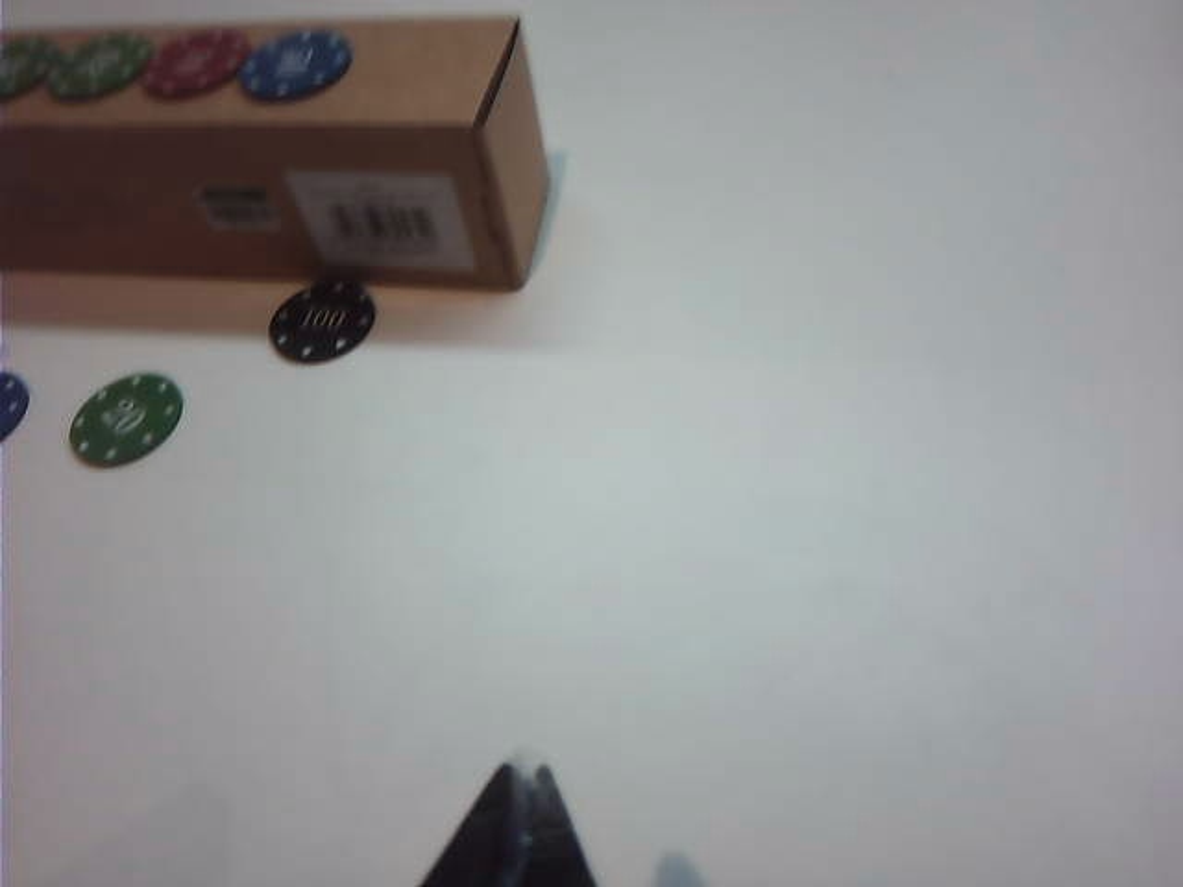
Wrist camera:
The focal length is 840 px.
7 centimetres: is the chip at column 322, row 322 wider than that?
No

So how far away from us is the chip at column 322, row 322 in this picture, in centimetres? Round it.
31 centimetres

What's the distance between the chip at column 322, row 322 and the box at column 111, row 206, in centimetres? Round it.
9 centimetres

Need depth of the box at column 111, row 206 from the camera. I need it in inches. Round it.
12 inches

